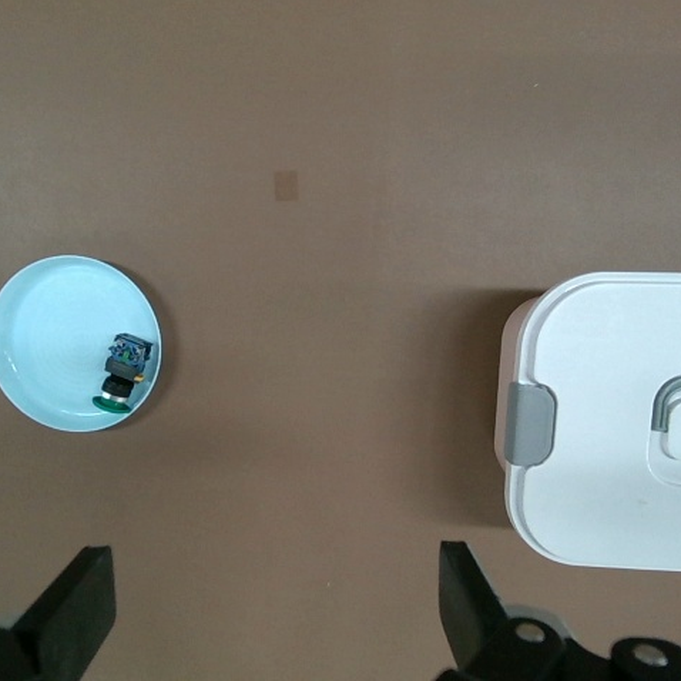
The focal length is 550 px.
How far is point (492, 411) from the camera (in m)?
0.585
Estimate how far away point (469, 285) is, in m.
0.569
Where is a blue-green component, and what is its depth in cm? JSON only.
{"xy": [123, 368], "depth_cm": 55.9}
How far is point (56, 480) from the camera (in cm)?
61.0
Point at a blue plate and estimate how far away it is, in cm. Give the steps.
Position in the image: (33, 355)
Edges: (74, 255), (74, 430)
Size in pixels = 430 - 255 = 175 px
Real size ≈ 18.5 cm
Distance from the camera = focal length · real size / size in pixels = 550 · 18.5 / 175 = 58.1 cm
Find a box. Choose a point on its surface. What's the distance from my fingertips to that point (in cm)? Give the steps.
Where the fingertips would meet: pixel (280, 553), depth ≈ 16.4 cm
Box: pixel (624, 426), depth ≈ 42.8 cm
Ahead = object depth - fingertip depth = 42.8 - 16.4 = 26.4 cm
Right of the fingertips ≈ 25.2 cm
Down from the fingertips ≈ 0.1 cm
Total distance = √(ahead² + right² + down²) = √(26.4² + 25.2² + 0.1²) = 36.5 cm
